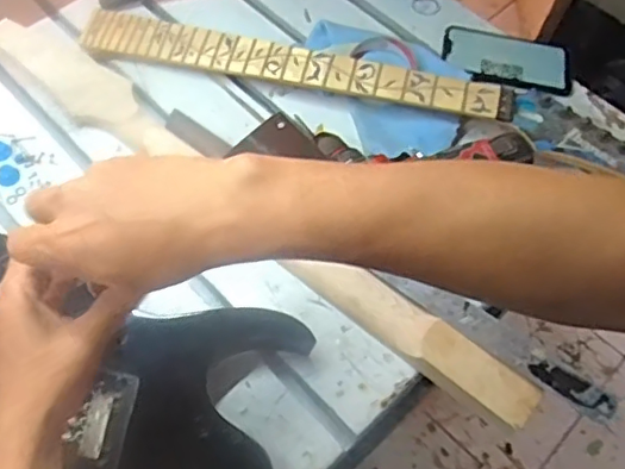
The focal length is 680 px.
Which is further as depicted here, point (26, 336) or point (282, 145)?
point (282, 145)

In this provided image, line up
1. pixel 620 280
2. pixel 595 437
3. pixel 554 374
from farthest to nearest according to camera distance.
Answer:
pixel 595 437 → pixel 554 374 → pixel 620 280

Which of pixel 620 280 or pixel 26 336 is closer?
pixel 620 280

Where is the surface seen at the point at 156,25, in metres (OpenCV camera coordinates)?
(-0.186, -0.249, 0.777)

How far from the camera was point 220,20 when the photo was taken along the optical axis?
84.9 cm

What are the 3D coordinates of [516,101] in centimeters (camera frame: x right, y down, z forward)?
(22.2, -14.7, 76.0)

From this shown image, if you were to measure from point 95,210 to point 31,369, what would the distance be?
0.399 ft

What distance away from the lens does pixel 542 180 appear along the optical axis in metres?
0.334

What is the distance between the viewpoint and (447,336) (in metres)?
0.629

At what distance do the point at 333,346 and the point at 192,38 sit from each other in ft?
1.273

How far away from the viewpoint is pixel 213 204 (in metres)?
0.339

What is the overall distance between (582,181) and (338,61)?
1.580 ft

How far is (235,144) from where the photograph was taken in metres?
0.742

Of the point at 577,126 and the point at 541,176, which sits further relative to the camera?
the point at 577,126

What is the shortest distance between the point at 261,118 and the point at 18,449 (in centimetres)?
47.0

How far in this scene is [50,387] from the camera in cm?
40.2

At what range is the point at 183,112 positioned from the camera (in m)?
0.760

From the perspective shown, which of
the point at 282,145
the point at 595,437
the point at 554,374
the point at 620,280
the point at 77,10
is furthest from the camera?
the point at 595,437

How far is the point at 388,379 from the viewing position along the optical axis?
2.128 ft

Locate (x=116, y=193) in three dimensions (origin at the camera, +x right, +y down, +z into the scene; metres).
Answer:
(-0.104, -0.022, 0.350)

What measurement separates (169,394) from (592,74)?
1562 millimetres

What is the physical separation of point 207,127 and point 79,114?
143 mm

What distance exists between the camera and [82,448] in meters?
0.546
